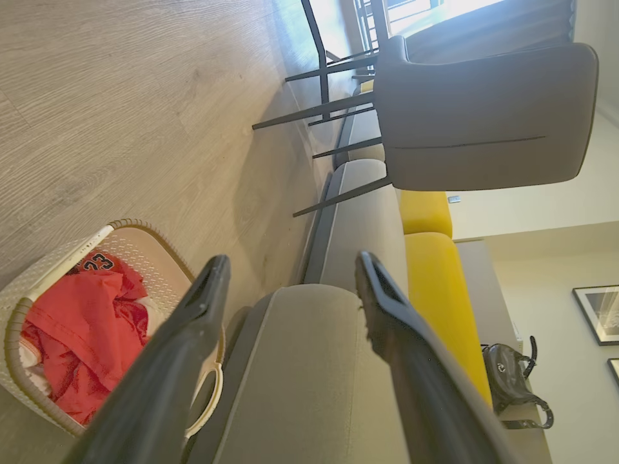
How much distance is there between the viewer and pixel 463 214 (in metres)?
2.650

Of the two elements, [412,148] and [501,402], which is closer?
[412,148]

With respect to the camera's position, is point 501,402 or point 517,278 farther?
point 517,278

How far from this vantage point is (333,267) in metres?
1.195

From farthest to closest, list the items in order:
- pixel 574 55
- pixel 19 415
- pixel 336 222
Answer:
pixel 336 222
pixel 574 55
pixel 19 415

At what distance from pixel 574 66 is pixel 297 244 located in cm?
97.4

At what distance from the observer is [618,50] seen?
2.768 m

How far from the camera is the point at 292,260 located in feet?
3.948

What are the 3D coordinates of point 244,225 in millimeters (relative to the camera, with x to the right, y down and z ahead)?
(-193, -19, 927)

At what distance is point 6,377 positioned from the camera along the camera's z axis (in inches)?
11.26

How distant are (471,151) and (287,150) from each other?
68.8 cm

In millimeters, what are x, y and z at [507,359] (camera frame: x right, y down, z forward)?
(1113, 716, 1793)

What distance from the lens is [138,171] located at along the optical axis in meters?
0.596

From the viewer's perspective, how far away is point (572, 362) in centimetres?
190.9

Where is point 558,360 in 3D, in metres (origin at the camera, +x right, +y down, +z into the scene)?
(1.527, 0.791, 1.941)

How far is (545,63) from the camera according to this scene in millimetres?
739

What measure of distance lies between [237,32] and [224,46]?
13.2 centimetres

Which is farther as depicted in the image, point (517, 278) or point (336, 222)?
point (517, 278)

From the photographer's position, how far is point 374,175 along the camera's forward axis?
164.0cm

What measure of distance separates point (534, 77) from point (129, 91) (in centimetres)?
92.8

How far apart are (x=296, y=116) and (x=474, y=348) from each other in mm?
1360

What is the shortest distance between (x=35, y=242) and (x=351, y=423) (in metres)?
0.578

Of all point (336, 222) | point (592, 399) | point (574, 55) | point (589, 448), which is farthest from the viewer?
point (592, 399)
